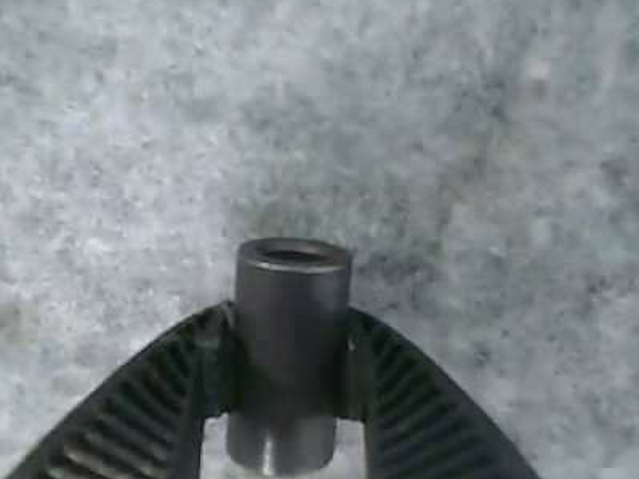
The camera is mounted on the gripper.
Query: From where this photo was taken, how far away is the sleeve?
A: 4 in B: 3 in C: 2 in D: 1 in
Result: A
